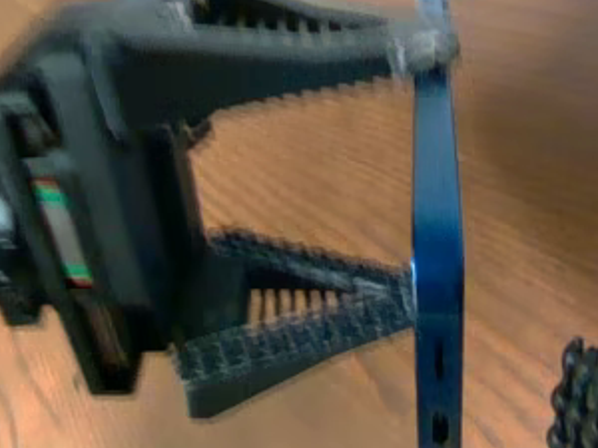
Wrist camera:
### So is point x=401, y=441 further from the camera than 74 cm, would you say?
[A] No [B] Yes
A

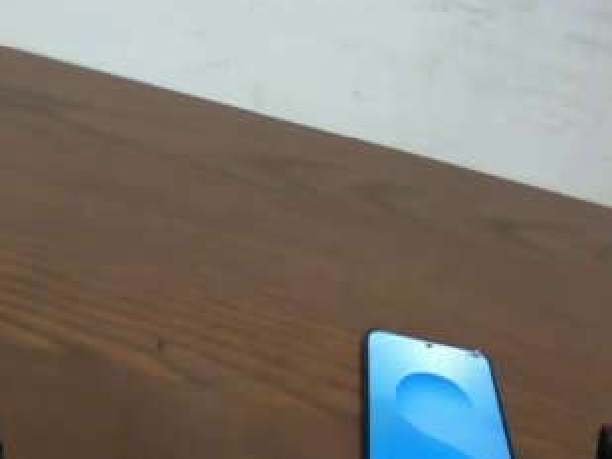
### So is point x=315, y=137 further from the camera than 29 cm, would you say?
[A] Yes [B] No
A

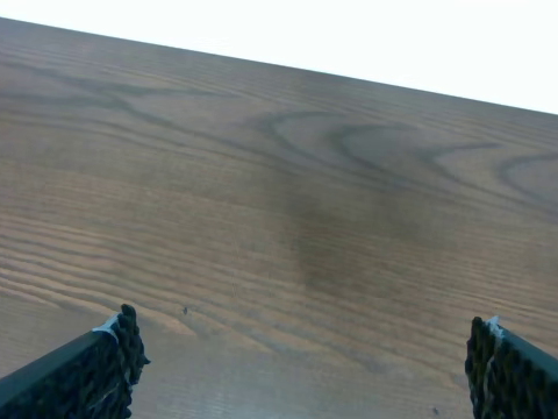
### So is point x=428, y=314 further from the camera than 50 cm, would you say?
[A] No [B] Yes
A

